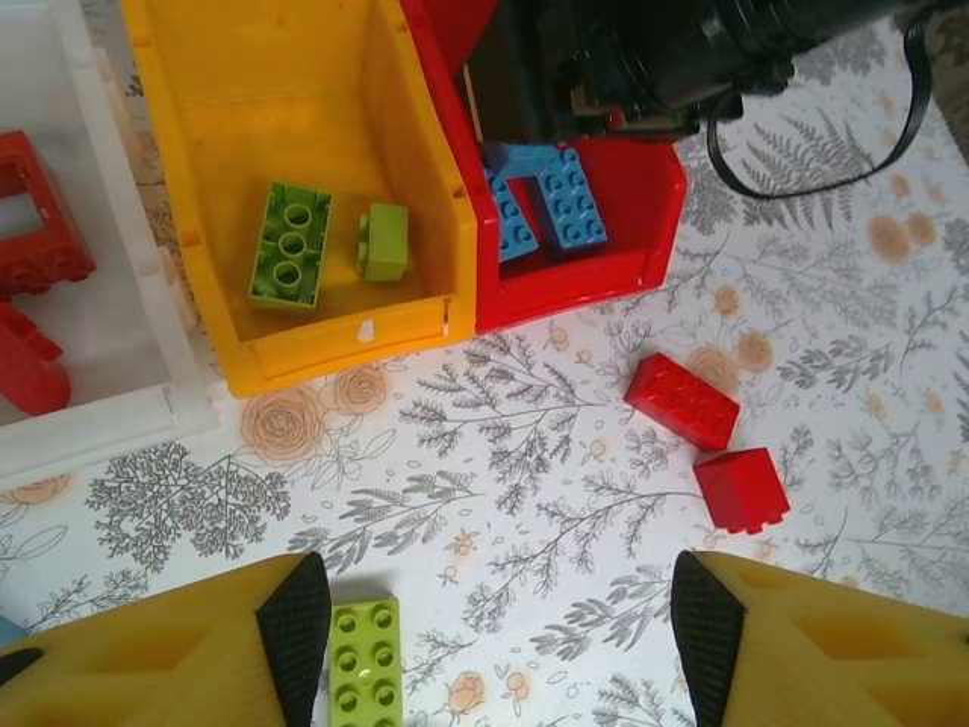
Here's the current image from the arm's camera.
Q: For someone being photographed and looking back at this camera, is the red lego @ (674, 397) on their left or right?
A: left
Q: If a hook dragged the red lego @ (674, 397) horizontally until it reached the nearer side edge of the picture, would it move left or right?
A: right
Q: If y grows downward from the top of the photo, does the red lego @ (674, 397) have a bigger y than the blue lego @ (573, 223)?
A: yes
